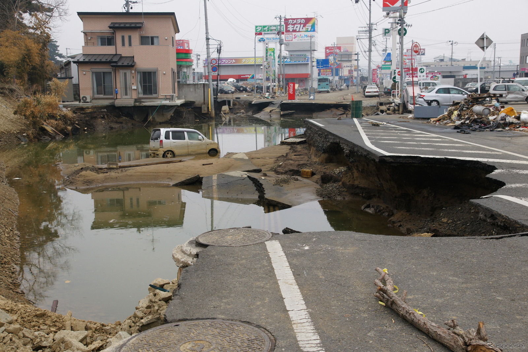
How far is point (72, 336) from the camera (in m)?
4.65
